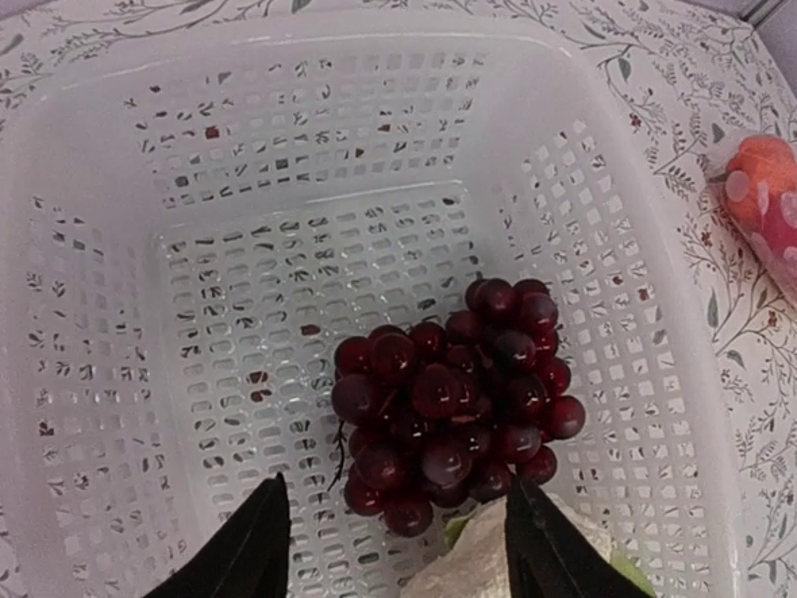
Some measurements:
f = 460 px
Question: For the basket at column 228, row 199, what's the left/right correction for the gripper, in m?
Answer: I'd say 0.090 meters to the left.

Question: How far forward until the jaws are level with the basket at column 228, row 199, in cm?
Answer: Still 16.2 centimeters.

